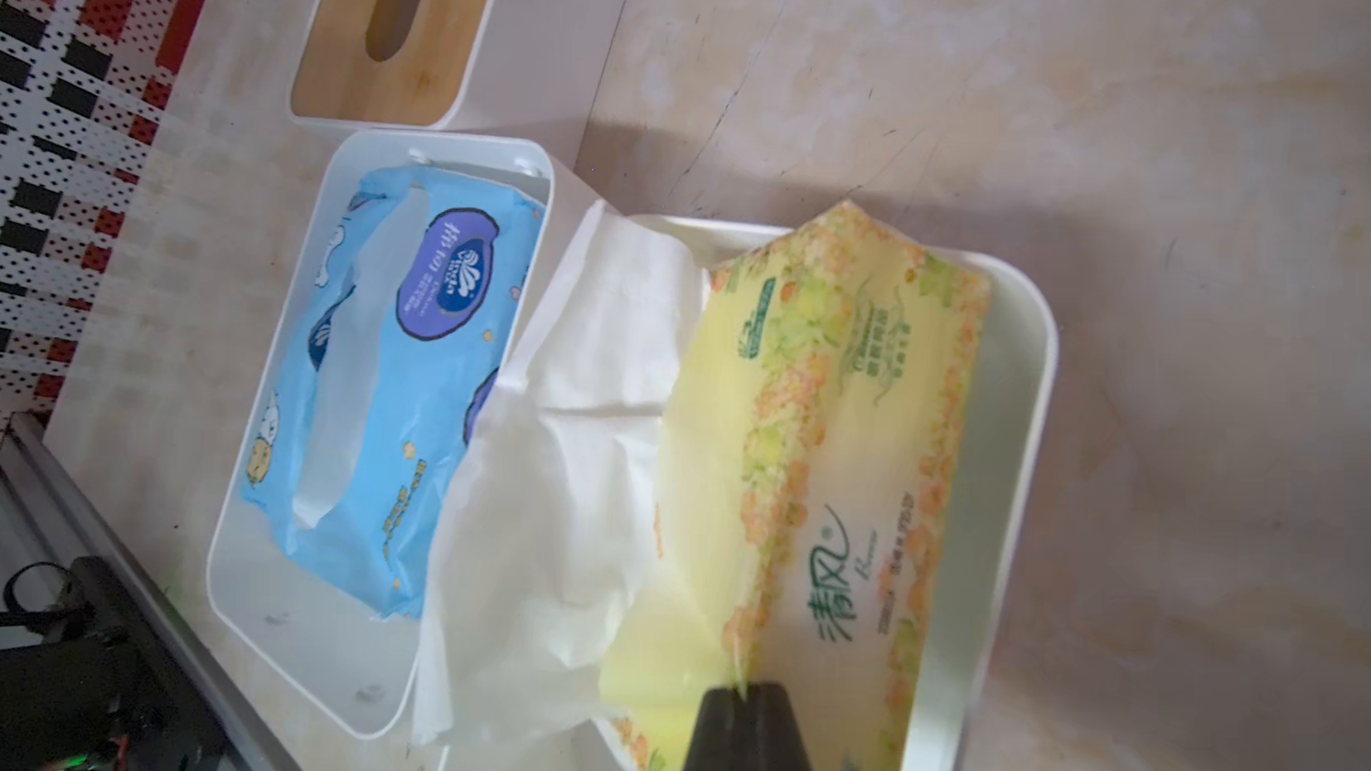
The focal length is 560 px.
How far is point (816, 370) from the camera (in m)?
0.10
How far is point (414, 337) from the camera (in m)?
0.19
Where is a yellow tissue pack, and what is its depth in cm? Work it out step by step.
Pixel: (813, 416)
Edge pixels: (657, 512), (938, 565)
Apparent size = sqrt((938 - 657)^2 + (565 - 512)^2) = 286 px
Real size: about 5.3 cm
Depth = focal length * real size / apparent size = 560 * 5.3 / 286 = 10.4 cm
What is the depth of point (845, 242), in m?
0.10
